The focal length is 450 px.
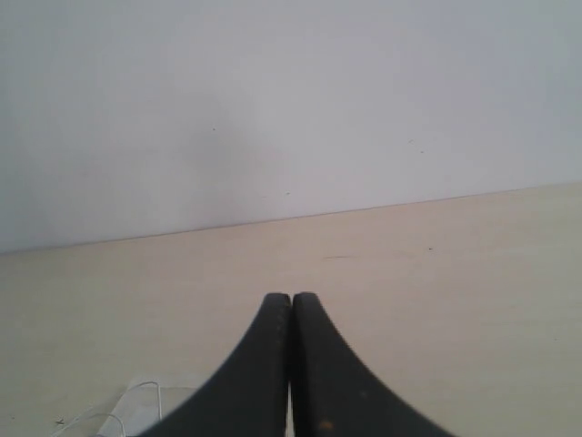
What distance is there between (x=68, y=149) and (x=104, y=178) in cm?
6.9

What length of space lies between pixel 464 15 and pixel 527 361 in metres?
0.412

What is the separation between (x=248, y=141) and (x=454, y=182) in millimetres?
313

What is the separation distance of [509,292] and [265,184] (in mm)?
377

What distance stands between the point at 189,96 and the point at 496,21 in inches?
16.59

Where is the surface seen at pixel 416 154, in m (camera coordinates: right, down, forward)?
(0.184, -0.069, 0.655)

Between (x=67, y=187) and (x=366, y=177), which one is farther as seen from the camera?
(x=67, y=187)

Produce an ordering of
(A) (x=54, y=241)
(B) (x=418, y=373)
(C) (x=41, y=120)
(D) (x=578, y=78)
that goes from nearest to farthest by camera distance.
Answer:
(B) (x=418, y=373), (D) (x=578, y=78), (C) (x=41, y=120), (A) (x=54, y=241)

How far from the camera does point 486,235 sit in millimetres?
572

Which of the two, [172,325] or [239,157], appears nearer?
[172,325]

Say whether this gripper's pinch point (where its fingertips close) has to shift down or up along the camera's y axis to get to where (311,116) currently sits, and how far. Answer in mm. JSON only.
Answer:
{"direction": "up", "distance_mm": 154}

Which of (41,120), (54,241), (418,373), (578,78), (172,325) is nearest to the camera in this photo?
(418,373)

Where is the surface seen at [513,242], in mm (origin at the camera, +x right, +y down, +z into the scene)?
(271, 49, 547)

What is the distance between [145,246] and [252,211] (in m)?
0.181

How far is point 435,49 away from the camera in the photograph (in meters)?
0.588

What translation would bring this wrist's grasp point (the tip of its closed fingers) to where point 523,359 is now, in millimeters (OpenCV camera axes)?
(197, 101, 261)

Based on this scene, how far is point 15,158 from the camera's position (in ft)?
2.418

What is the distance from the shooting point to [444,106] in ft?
2.030

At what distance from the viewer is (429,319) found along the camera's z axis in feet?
1.464

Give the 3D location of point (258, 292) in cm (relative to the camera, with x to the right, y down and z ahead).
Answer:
(-3.7, 11.0, 54.3)

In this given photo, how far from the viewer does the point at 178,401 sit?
0.406m

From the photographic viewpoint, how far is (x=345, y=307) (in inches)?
19.17

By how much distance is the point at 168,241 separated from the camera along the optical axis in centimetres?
72.9

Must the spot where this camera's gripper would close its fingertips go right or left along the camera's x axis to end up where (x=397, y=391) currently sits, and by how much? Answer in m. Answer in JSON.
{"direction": "right", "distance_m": 0.090}

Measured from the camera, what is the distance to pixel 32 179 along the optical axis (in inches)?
29.58

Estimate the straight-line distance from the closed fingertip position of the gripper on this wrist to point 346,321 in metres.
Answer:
0.361

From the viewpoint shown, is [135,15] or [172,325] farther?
[135,15]
